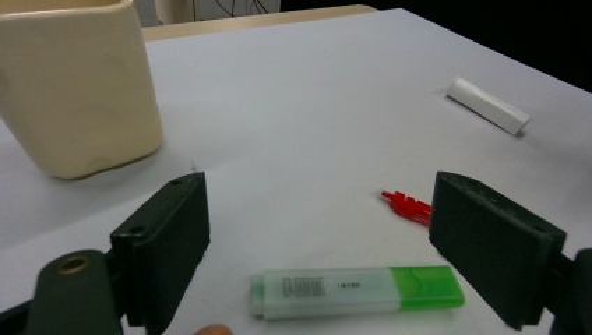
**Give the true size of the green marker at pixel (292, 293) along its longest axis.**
121 mm

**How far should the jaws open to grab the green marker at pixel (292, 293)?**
23 mm

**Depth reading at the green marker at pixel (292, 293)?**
164 mm

